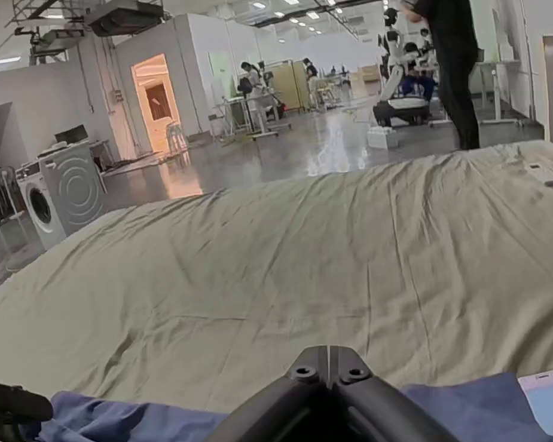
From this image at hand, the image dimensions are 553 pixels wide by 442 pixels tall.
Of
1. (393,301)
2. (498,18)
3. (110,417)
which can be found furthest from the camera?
(498,18)

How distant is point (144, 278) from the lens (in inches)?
30.69

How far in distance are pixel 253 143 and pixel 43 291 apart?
5.058 m

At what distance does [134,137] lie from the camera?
7752mm

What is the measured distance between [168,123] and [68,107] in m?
2.538

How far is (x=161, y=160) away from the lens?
6.341 meters

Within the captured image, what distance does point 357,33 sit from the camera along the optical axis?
21.825ft

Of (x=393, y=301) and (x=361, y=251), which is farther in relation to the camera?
(x=361, y=251)

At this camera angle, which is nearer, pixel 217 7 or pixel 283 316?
pixel 283 316

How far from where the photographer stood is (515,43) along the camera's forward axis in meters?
2.705

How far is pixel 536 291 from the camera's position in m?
0.385

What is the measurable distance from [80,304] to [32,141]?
7407mm

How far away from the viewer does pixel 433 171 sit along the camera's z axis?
93.7 cm

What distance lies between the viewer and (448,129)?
337.7 centimetres

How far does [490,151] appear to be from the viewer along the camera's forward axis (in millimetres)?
968

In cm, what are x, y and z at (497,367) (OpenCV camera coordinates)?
(24.8, 17.5, 31.3)

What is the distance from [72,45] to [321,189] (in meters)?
8.455

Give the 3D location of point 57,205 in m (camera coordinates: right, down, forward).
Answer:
(-1.842, -0.109, 2.488)

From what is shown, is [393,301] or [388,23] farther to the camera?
[388,23]

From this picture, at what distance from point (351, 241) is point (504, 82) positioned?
428.3 cm

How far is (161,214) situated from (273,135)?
16.008 feet

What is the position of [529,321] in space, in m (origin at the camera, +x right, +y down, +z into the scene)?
(0.324, 0.137, 0.345)

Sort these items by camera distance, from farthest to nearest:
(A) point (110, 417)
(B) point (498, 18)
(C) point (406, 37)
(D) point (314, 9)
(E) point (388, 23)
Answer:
1. (D) point (314, 9)
2. (C) point (406, 37)
3. (E) point (388, 23)
4. (B) point (498, 18)
5. (A) point (110, 417)
